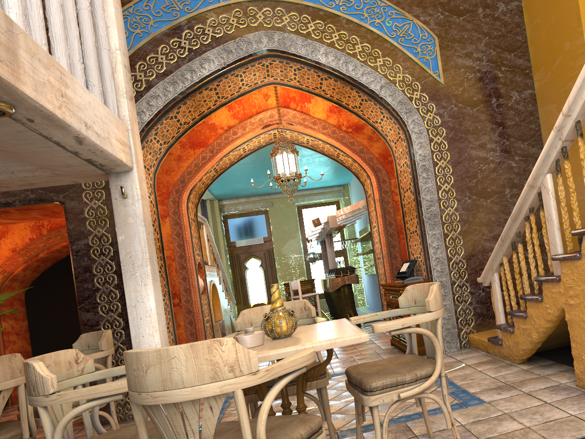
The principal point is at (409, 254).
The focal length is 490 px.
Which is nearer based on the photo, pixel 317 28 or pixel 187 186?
pixel 317 28

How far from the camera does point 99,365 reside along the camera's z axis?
13.7ft

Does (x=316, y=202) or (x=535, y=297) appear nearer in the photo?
(x=535, y=297)

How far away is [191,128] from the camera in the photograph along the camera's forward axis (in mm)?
7211

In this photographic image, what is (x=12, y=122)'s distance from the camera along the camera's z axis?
2.69 meters

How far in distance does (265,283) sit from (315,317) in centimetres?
1362

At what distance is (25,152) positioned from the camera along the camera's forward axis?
127 inches

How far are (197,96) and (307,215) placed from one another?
36.0ft

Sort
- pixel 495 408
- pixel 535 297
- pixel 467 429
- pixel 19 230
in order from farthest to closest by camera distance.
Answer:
1. pixel 19 230
2. pixel 535 297
3. pixel 495 408
4. pixel 467 429

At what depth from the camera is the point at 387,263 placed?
32.3ft

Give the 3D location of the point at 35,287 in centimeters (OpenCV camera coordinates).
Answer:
(-705, 63, 916)

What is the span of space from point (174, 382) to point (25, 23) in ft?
7.20

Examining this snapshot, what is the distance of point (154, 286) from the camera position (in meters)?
4.09

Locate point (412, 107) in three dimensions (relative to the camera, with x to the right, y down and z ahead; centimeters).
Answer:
(1, -204, 677)

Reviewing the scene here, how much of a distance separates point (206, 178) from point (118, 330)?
4.54m

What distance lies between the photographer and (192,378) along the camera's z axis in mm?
1860

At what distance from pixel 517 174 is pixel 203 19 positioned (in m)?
4.77

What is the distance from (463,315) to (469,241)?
106cm

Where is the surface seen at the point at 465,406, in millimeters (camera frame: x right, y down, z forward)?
(511, 1337, 4275)

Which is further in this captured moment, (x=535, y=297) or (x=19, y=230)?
(x=19, y=230)

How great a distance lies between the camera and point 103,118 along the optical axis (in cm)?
349

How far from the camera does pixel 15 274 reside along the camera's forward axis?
841cm

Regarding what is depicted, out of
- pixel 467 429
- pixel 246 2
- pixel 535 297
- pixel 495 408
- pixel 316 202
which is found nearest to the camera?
pixel 467 429
